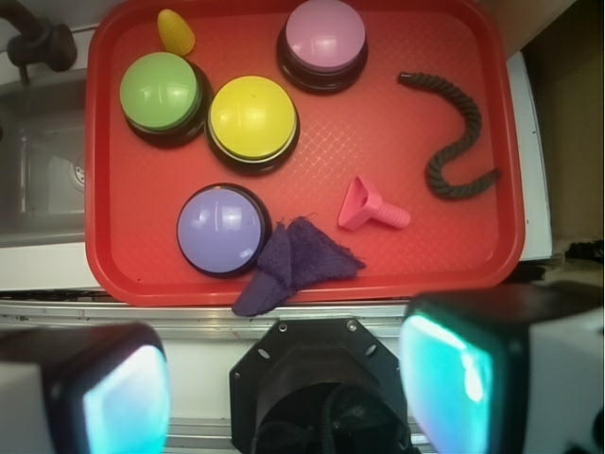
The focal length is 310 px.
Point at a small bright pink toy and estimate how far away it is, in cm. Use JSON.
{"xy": [370, 207], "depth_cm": 25.5}
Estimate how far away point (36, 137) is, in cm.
29.5
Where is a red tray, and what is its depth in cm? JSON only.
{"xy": [104, 227], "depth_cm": 28.4}
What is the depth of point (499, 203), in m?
0.292
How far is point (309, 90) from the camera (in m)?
0.295
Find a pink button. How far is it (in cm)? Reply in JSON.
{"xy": [324, 38], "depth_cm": 27.2}
